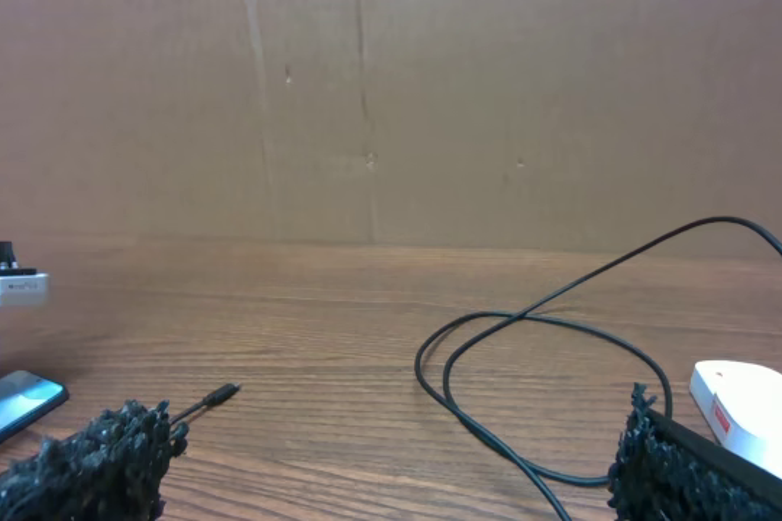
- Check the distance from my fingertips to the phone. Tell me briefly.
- About 42.7 cm.
